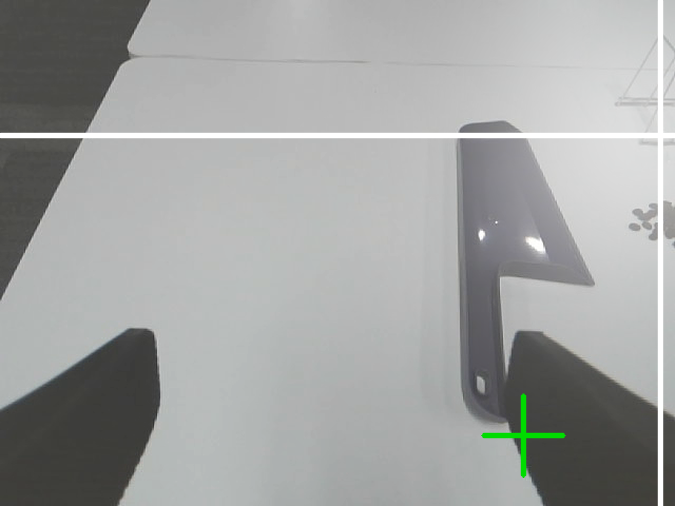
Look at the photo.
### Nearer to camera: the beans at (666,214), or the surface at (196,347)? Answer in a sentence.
Of the two, the beans at (666,214) and the surface at (196,347), the one nearest the camera is the surface at (196,347).

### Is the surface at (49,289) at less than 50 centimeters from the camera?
yes

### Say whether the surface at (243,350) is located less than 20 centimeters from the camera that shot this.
no

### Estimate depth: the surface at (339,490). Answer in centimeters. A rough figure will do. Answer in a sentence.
The z-distance from the camera to the surface at (339,490) is 32 centimeters.

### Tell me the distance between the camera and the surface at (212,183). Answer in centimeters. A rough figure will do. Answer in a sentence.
Looking through the camera, the surface at (212,183) is about 47 centimeters away.

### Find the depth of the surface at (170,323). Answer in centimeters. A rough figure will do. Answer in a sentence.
The z-distance from the camera to the surface at (170,323) is 39 centimeters.

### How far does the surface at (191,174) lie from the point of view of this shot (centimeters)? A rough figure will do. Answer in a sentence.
The camera is separated from the surface at (191,174) by 48 centimeters.

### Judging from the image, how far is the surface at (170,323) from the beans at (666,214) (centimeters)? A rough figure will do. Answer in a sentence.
The surface at (170,323) and the beans at (666,214) are 42 centimeters apart.

